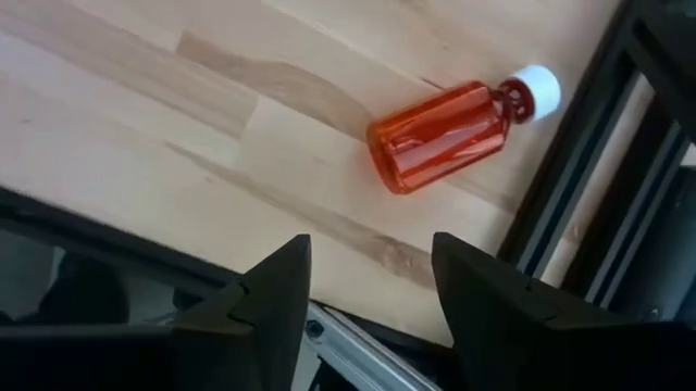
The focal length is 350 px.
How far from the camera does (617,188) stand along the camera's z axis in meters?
0.222

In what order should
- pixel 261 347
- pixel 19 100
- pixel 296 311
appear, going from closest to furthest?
pixel 261 347 < pixel 296 311 < pixel 19 100

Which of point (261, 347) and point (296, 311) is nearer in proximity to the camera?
point (261, 347)

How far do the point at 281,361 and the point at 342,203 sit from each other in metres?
0.145

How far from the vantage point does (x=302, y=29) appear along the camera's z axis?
0.193 metres

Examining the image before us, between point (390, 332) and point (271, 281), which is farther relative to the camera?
point (390, 332)

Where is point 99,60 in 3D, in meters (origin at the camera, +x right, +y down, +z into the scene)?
(-0.126, -0.068, 0.179)

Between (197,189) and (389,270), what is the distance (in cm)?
12.5

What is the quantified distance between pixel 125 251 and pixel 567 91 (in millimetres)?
279

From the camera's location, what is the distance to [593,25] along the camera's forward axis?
8.58 inches

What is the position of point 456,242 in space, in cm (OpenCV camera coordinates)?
(3.0, 1.3, 9.7)

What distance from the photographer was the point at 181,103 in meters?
0.189

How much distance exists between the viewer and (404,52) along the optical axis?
0.203 metres

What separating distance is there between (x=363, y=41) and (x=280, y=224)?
0.375 feet

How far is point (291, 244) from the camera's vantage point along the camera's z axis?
0.097 metres

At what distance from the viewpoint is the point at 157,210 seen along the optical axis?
0.197 m

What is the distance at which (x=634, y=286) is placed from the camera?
0.725 ft

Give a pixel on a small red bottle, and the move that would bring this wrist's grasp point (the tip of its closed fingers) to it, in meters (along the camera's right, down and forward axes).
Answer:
[443, 137], offset (0.041, -0.049, 0.082)
